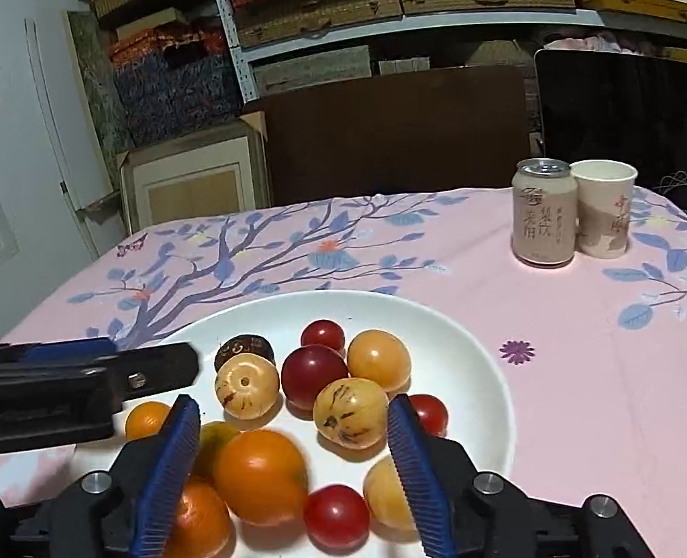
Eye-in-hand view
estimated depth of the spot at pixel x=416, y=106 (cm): 114.6
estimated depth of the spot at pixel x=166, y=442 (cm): 8.9
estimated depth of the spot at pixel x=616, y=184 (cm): 30.8
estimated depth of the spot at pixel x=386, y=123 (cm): 118.9
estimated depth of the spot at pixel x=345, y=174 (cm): 127.3
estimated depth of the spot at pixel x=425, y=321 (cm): 27.6
